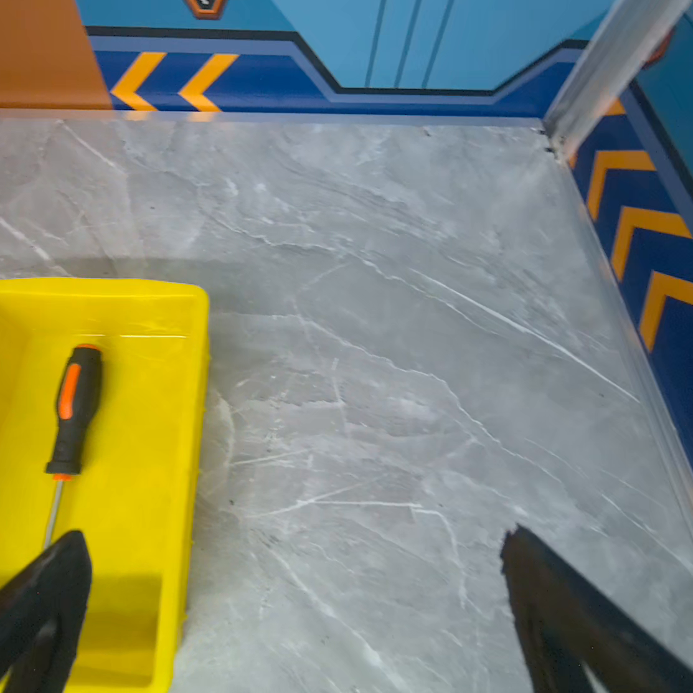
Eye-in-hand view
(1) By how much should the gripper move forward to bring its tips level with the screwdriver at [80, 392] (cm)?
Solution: Estimated 21 cm.
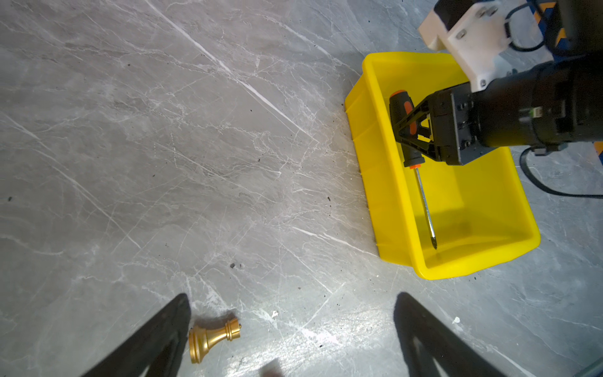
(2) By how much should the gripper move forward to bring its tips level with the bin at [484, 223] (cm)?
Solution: Estimated 18 cm.
